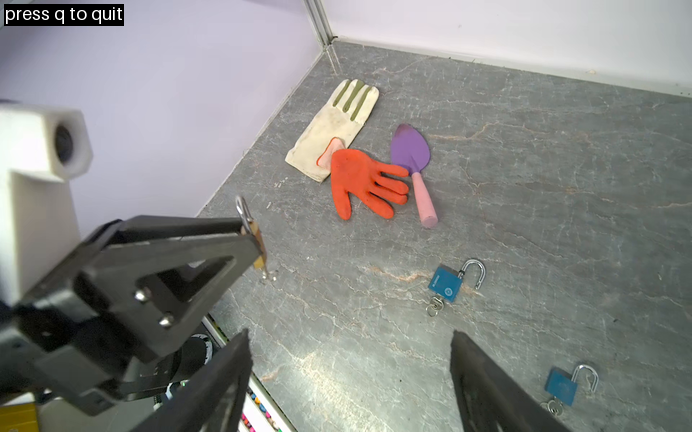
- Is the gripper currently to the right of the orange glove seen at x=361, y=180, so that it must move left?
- nope
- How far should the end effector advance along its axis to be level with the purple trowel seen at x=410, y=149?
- 405 mm
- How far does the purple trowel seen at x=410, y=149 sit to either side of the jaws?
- right by 123 mm
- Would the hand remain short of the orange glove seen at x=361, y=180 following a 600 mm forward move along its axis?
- nope
